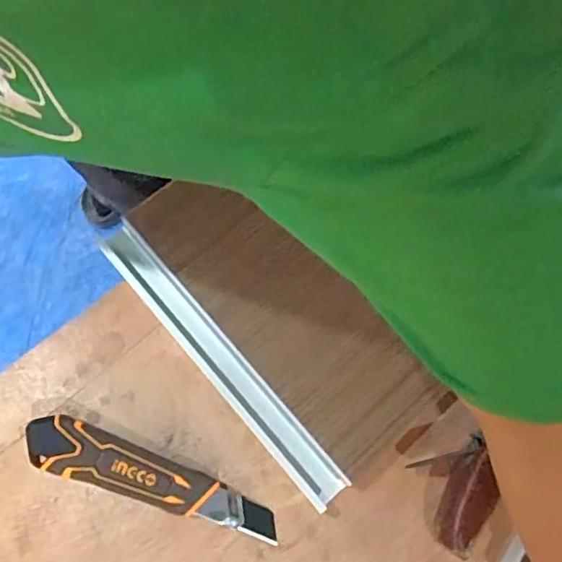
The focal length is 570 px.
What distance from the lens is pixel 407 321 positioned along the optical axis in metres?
0.263

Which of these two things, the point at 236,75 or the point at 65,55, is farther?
the point at 65,55

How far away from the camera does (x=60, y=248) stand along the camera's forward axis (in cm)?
134.5

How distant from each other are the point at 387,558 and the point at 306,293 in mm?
242

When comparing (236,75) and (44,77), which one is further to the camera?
(44,77)

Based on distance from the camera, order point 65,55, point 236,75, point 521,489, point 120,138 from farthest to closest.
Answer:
point 521,489
point 120,138
point 65,55
point 236,75

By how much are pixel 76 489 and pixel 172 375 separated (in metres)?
0.125

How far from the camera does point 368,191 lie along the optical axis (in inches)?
8.69

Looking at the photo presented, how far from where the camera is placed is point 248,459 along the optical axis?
0.505 meters

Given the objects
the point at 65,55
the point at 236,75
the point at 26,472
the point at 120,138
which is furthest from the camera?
the point at 26,472

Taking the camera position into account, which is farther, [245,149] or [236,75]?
[245,149]

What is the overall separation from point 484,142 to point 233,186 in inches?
4.67

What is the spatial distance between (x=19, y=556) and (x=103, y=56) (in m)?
0.442

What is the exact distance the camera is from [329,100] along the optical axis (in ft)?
0.634

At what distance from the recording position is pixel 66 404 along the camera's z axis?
516 millimetres

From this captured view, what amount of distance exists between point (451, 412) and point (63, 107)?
1.378ft

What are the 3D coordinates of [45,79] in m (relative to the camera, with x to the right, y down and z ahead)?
(-0.104, -0.089, 0.251)

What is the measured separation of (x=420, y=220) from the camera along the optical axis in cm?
22.0

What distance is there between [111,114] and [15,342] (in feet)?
3.844

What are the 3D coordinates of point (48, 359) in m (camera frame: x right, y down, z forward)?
(-0.214, 0.072, 0.524)

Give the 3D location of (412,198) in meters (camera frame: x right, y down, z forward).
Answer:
(0.049, -0.031, 0.214)

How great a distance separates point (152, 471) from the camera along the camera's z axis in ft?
1.583

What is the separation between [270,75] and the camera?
19.6 centimetres
